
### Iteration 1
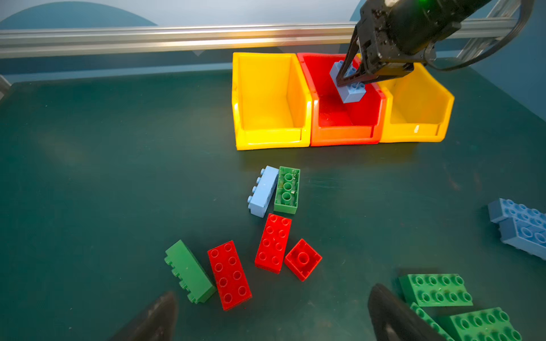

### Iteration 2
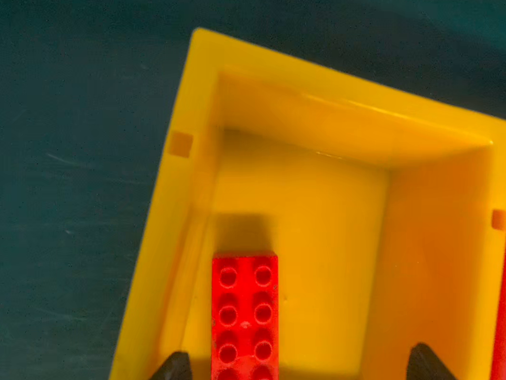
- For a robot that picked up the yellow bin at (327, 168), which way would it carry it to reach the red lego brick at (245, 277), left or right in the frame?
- Left
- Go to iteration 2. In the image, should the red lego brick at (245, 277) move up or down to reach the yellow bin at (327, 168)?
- Up
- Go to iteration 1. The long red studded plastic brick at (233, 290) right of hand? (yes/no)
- No
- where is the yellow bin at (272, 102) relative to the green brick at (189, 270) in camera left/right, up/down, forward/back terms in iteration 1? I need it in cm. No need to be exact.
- 9 centimeters to the right, 24 centimeters up, 20 centimeters forward
